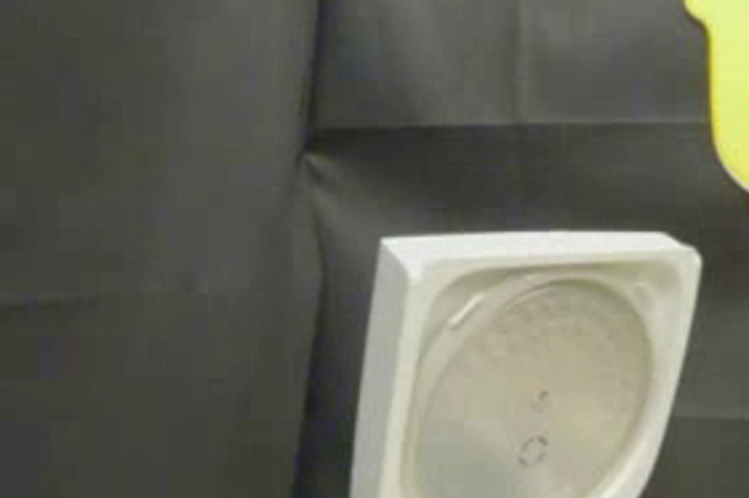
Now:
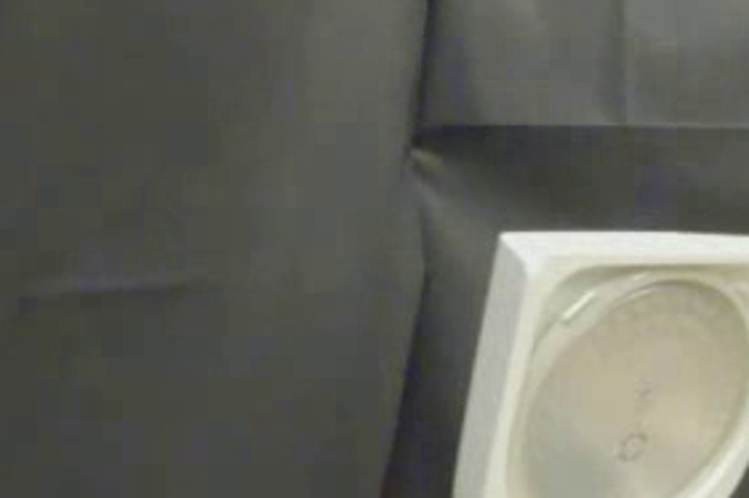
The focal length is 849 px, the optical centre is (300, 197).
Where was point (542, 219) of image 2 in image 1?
[428, 223]
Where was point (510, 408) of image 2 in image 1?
[400, 416]
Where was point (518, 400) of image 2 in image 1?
[407, 408]
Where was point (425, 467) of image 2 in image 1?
[328, 477]
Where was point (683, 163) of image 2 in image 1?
[577, 160]
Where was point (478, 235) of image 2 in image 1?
[366, 240]
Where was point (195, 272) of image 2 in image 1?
[87, 285]
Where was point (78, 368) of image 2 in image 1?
out of view
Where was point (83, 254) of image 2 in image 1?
out of view
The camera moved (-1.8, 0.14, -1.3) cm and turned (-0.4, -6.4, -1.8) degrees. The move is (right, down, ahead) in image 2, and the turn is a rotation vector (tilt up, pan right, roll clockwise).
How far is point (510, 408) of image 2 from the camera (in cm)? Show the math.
In image 1: (400, 416)
Lens distortion: too large to triangulate
Depth by eye ≈ 50.2 cm
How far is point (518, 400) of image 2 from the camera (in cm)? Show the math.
In image 1: (407, 408)
Lens distortion: too large to triangulate
Depth by eye ≈ 50.6 cm
